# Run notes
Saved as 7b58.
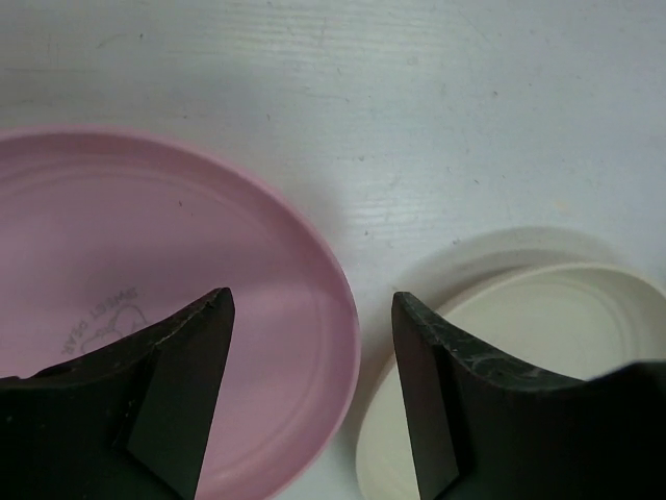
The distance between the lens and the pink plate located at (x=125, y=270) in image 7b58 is 175 mm.
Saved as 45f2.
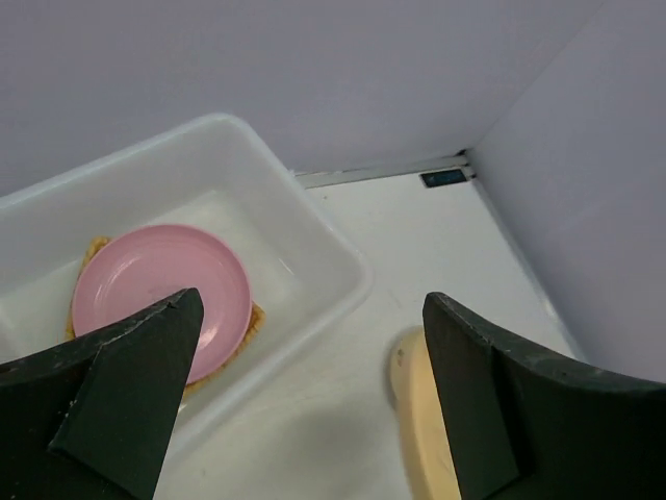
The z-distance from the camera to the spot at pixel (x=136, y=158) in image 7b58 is 154 mm.
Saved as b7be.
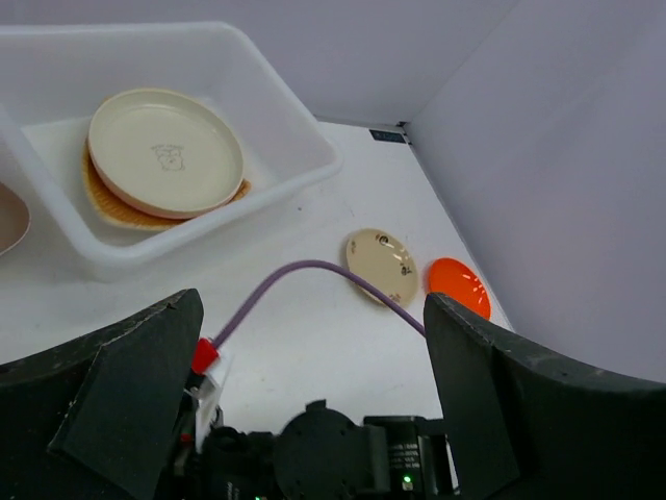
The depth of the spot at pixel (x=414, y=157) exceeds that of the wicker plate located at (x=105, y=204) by 491 mm.
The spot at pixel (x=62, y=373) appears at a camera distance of 74 mm.
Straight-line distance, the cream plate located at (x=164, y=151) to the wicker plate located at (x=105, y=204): 116 mm.
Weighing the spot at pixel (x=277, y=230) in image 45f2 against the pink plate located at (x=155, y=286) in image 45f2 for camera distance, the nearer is the pink plate located at (x=155, y=286) in image 45f2.
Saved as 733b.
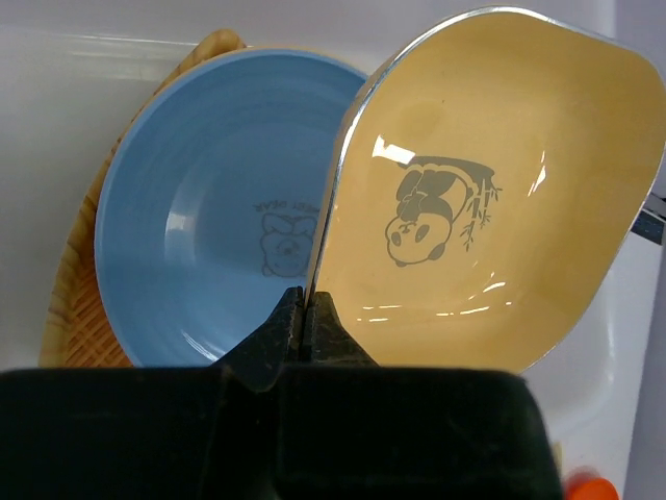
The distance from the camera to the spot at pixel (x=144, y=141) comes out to 177 mm.
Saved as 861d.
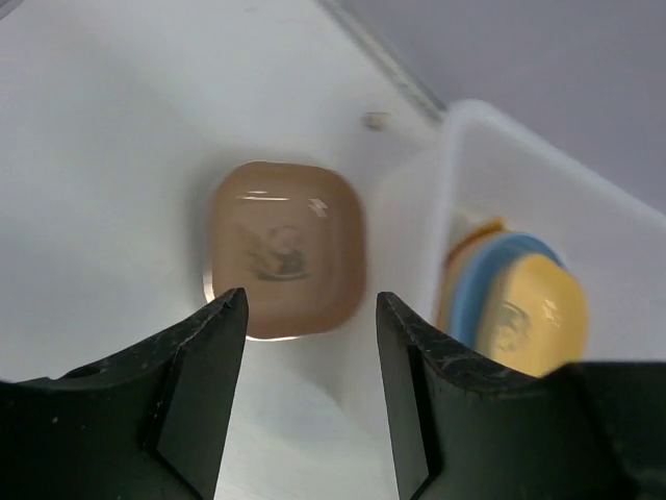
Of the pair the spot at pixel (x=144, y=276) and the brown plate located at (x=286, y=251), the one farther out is the brown plate located at (x=286, y=251).
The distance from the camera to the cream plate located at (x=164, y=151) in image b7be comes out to 554 mm.
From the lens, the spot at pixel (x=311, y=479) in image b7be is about 235 mm away.
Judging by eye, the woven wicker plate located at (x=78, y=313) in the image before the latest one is 191 mm from the camera.
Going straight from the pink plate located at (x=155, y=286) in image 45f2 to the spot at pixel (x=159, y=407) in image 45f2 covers 394 mm.
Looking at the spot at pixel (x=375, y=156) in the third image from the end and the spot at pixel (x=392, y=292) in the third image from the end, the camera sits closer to the spot at pixel (x=392, y=292) in the third image from the end.
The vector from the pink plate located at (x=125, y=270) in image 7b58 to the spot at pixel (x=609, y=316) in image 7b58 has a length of 258 mm.
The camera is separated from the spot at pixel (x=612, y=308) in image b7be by 735 mm.
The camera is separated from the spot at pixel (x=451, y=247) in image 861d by 446 mm.
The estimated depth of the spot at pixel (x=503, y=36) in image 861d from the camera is 383 mm.
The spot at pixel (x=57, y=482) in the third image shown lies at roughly 75 mm from the camera.
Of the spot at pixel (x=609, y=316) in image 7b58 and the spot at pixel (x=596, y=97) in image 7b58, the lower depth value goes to the spot at pixel (x=596, y=97) in image 7b58.
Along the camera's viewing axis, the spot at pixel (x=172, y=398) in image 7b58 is 94 mm out.
